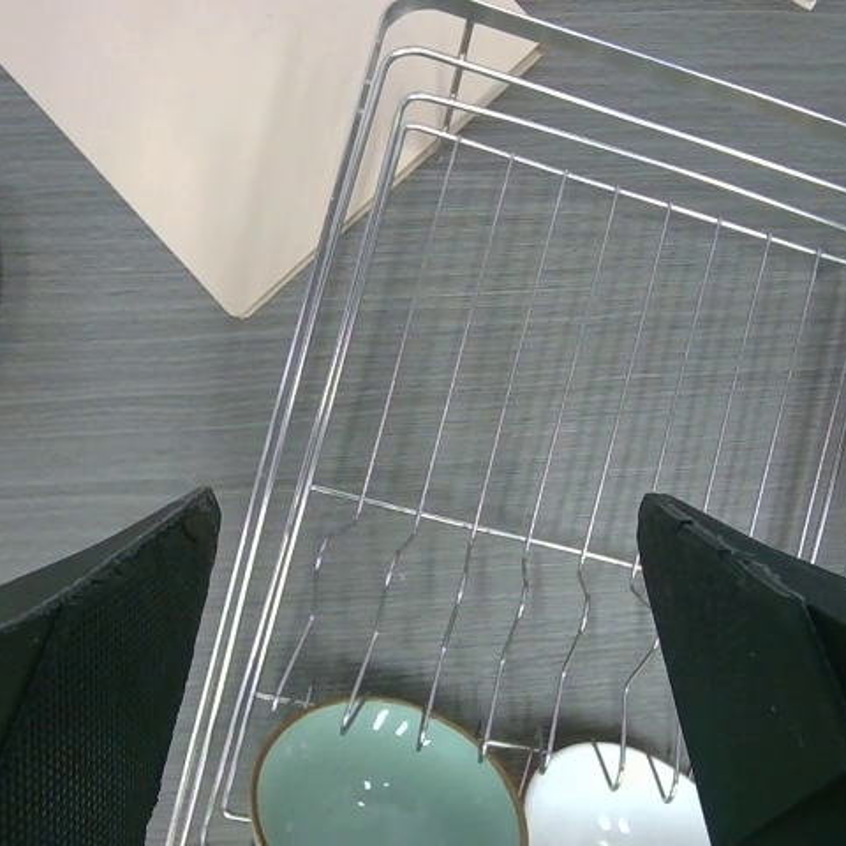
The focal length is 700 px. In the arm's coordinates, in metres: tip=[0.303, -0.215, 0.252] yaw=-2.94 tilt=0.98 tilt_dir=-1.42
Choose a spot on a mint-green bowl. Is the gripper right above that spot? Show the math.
Mint-green bowl: pixel (330, 788)
Where the gripper would land: (407, 502)
Gap right in the picture ≈ -0.035 m
Gap up in the picture ≈ -0.127 m
Picture right, in the arm's axes = (cos(yaw), sin(yaw)) = (cos(-2.94), sin(-2.94)) = (-0.980, -0.200)
Picture up, in the arm's axes = (-sin(yaw), cos(yaw)) = (0.200, -0.980)
Move = gap right * picture right + gap up * picture up = -0.035 * (-0.980, -0.200) + (-0.127) * (0.200, -0.980) = (0.009, 0.131) m
New position = tip + move = (0.303, -0.215) + (0.009, 0.131) = (0.312, -0.084) m
Length of the move = sqrt(0.009^2 + 0.131^2) = 0.131 m
Lined up (within 0.02 m)? 0.131 >= 0.02, so no
